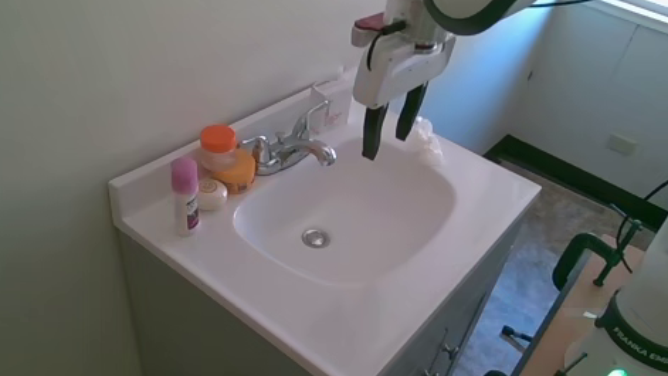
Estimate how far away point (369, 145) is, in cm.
78.8
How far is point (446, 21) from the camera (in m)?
0.58
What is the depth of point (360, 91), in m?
0.69
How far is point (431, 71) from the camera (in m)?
0.79
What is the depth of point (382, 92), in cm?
69.6
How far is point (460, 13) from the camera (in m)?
0.56
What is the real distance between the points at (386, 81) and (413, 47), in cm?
6.0
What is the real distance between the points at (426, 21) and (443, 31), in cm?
3.0
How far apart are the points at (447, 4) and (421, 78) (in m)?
0.21
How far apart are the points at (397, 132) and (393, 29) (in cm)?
21.1
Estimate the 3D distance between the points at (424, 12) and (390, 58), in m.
0.07
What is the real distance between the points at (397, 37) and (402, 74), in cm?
4.7
